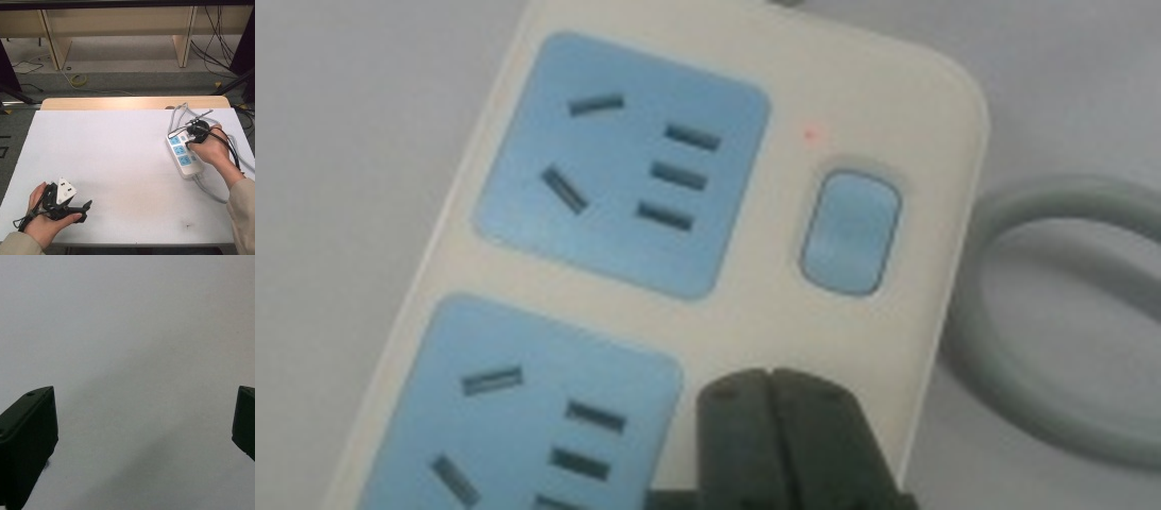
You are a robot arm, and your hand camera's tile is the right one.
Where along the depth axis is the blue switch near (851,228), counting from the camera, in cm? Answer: 12.2cm from the camera.
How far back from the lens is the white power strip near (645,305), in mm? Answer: Close to 118mm.
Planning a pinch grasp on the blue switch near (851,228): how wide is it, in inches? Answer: Around 0.5in, I'd say.
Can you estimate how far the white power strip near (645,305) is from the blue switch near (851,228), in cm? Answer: I'd say 3.1cm.
